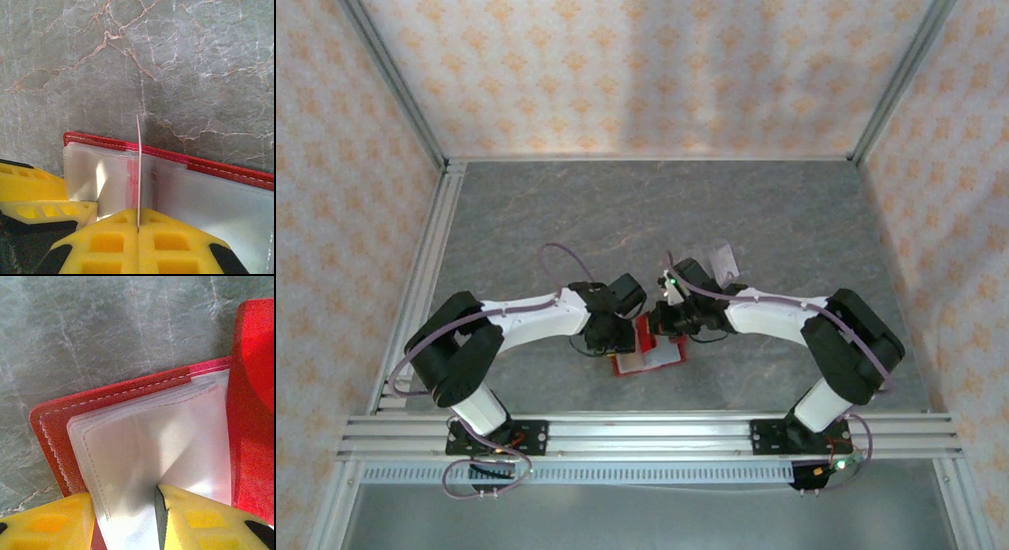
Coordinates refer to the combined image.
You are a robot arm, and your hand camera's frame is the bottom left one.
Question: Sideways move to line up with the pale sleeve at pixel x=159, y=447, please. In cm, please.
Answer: Right 1.2 cm

